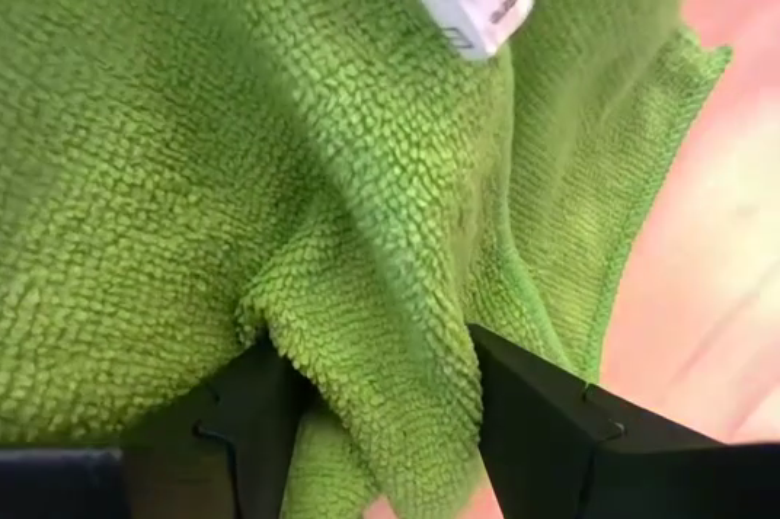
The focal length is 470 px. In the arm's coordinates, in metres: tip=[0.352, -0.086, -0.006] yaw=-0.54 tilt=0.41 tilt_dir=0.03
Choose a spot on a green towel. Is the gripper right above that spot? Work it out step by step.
Green towel: pixel (363, 313)
Going straight down, the gripper lands at: (387, 348)
Error right in the image ≈ -0.012 m
Error up in the image ≈ 0.013 m
Image right, in the arm's axes = (cos(yaw), sin(yaw)) = (cos(-0.54), sin(-0.54)) = (0.858, -0.514)
Image up, in the arm's axes = (-sin(yaw), cos(yaw)) = (0.514, 0.858)
Move = error right × image right + error up × image up = -0.012 × (0.858, -0.514) + 0.013 × (0.514, 0.858) = (-0.004, 0.017) m
New position = tip + move = (0.352, -0.086) + (-0.004, 0.017) = (0.348, -0.069) m
Length of the move = √((-0.004)² + 0.017²) = 0.017 m
Lined up (within 0.02 m)? 0.017 < 0.02, so yes
